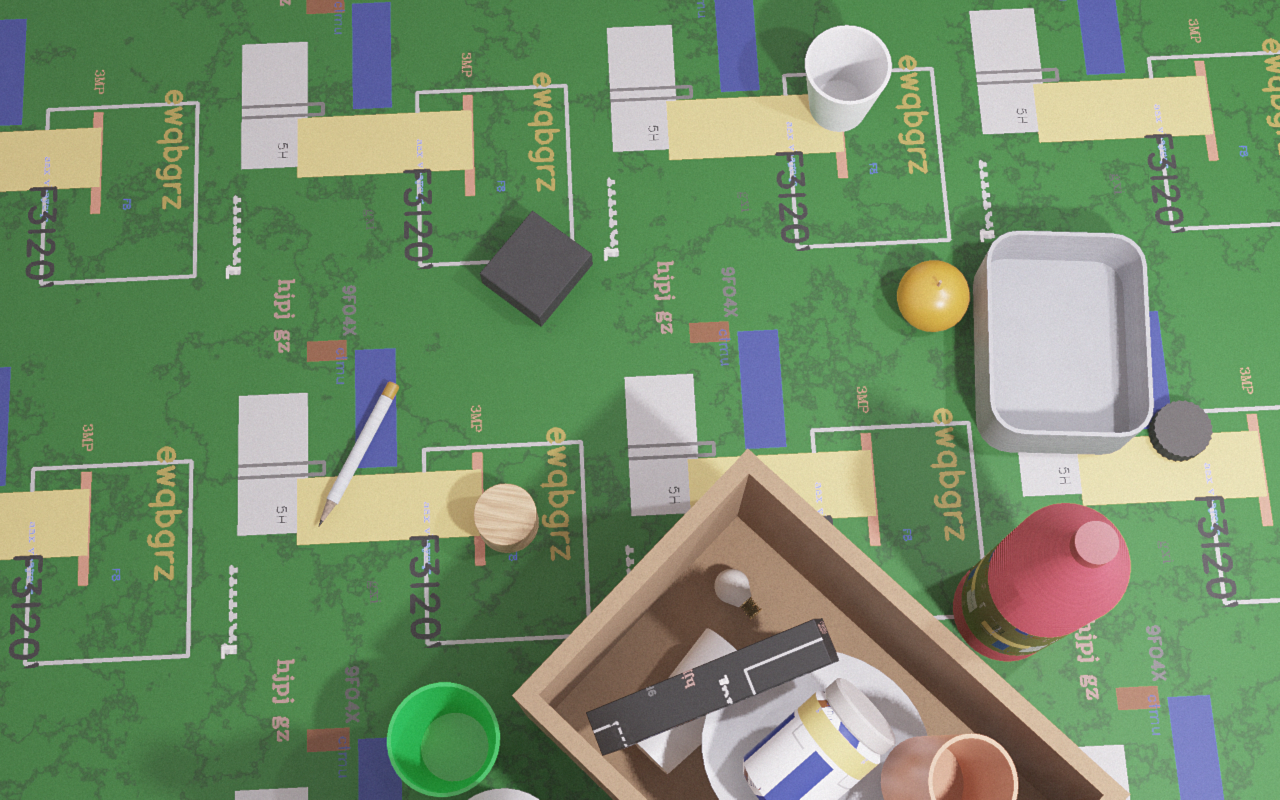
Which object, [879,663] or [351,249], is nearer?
[879,663]

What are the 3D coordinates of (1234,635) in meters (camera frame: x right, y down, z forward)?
(0.505, 0.200, 1.477)

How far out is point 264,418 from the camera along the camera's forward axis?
1.53m

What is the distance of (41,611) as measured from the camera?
1482 millimetres

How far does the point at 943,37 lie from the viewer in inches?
63.90

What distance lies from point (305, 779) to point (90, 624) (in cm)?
22.9

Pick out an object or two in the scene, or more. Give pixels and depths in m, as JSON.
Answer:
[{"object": "cylinder", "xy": [506, 518], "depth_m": 1.464}, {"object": "cap", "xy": [1180, 431], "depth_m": 1.504}]

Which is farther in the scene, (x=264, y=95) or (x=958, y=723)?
(x=264, y=95)

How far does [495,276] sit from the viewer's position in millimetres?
1530

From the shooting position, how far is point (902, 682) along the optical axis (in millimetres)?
1463

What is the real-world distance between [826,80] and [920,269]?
0.709 ft

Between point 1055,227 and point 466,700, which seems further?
point 1055,227

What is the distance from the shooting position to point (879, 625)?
140.8 centimetres

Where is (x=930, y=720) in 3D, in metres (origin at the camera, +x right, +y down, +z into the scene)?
(0.243, 0.268, 1.455)

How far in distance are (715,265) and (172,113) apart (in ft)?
1.71

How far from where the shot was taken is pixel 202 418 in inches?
60.10

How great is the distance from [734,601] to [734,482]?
6.37 inches

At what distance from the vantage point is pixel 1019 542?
4.112ft
